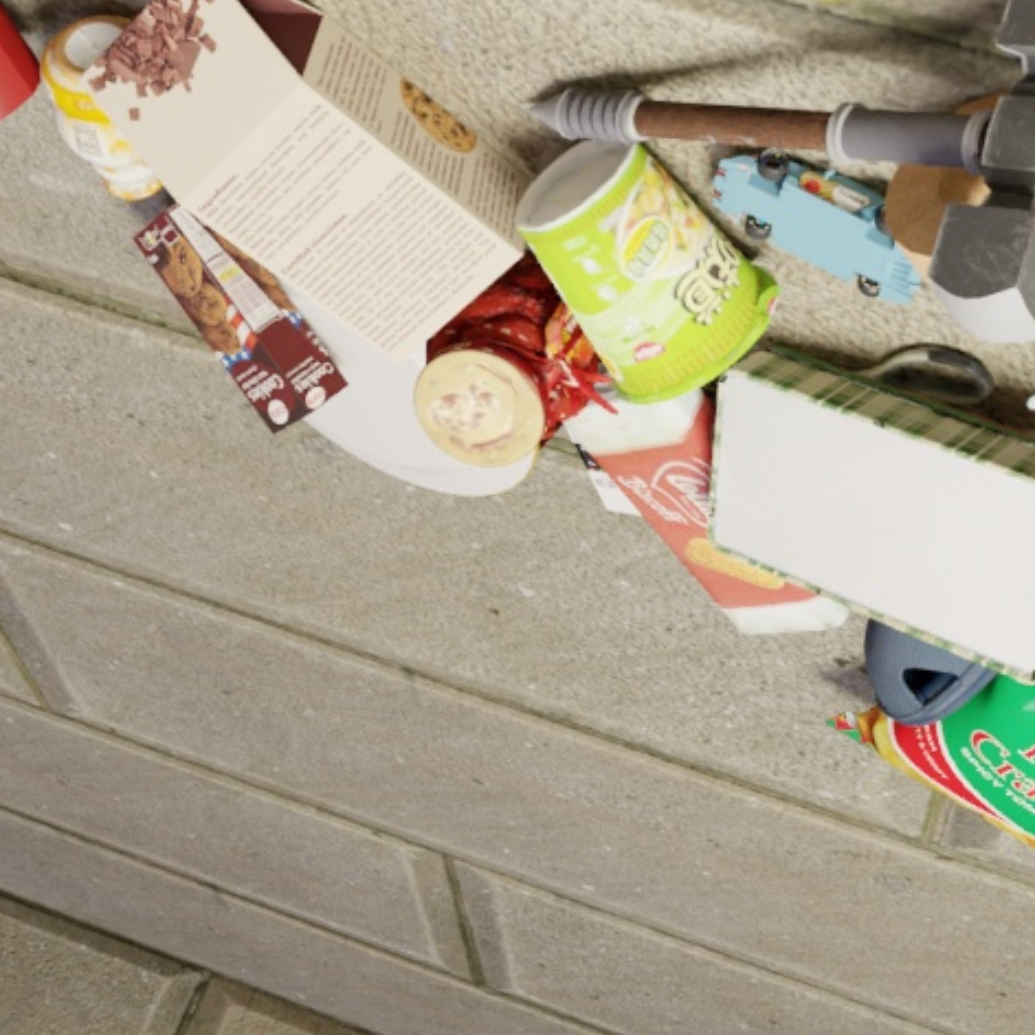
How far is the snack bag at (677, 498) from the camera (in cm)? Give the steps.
Edge pixels: (616, 395), (772, 634)
Physical size ≈ 16.2 cm
Size in pixels = √((772 − 616)² + (634 − 395)²) = 285 px
Focal length ≈ 2020 px
Depth = focal length × physical size ÷ size in pixels = 2020 × 16.2 ÷ 285 = 114.8 cm
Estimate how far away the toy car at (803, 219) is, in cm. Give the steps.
Edge pixels: (711, 178), (921, 281)
Physical size ≈ 11.0 cm
Size in pixels = √((921 − 711)² + (281 − 178)²) = 234 px
Depth = focal length × physical size ÷ size in pixels = 2020 × 11.0 ÷ 234 = 95.0 cm
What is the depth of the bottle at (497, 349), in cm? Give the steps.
Edge pixels: (430, 439), (570, 313)
Physical size ≈ 9.9 cm
Size in pixels = √((570 − 430)² + (439 − 313)²) = 188 px
Depth = focal length × physical size ÷ size in pixels = 2020 × 9.9 ÷ 188 = 106.4 cm
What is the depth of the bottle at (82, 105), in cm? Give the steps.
Edge pixels: (87, 16), (124, 202)
Physical size ≈ 10.0 cm
Size in pixels = √((124 − 87)² + (202 − 16)²) = 190 px
Depth = focal length × physical size ÷ size in pixels = 2020 × 10.0 ÷ 190 = 106.3 cm
